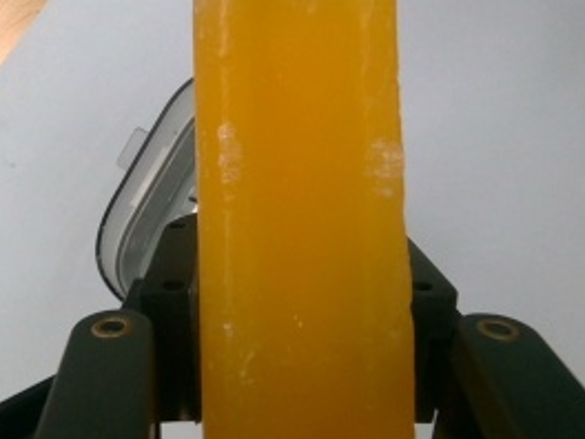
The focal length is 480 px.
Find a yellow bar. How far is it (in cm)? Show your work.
Position in the image: (306, 284)
Edges: (200, 268), (406, 263)
Size in the image = √((406 - 200)² + (268 - 263)²) = 206 px
Real size ≈ 3.3 cm
Depth = focal length · real size / size in the image = 480 · 3.3 / 206 = 7.7 cm
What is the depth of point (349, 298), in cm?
7.5
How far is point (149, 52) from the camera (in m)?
0.305
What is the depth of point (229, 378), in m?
0.075
